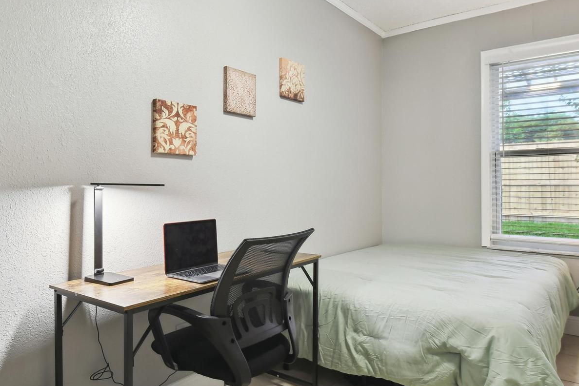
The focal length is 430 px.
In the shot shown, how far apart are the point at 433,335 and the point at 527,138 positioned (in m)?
2.51

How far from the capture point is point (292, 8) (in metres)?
3.11

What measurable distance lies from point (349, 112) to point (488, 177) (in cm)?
135

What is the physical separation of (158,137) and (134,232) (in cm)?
48

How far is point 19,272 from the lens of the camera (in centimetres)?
160

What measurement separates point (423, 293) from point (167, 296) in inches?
53.8

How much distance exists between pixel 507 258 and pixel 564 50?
5.74 ft

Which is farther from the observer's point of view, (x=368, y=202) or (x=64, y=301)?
(x=368, y=202)

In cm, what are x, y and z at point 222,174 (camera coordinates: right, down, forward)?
(-40, -11, 250)

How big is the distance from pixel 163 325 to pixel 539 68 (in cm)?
359

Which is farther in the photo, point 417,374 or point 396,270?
point 396,270

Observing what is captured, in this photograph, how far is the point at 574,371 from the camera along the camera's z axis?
2.79 m

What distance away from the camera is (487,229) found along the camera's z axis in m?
3.88

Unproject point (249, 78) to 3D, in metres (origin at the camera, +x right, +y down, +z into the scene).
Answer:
(-0.26, -0.72, 2.67)

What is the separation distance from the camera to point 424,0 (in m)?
3.65

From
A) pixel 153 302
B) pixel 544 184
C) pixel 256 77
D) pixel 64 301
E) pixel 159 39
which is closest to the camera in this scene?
pixel 153 302

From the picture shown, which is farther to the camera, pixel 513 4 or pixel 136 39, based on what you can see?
pixel 513 4

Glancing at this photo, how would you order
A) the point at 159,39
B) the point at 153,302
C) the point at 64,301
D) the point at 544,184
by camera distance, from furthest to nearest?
the point at 544,184
the point at 159,39
the point at 64,301
the point at 153,302

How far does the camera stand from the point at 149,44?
2100mm

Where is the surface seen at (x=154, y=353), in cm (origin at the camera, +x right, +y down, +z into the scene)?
(-69, 81, 211)

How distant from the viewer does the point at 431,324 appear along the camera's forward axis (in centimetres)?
200

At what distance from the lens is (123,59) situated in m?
1.98

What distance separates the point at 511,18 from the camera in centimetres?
378
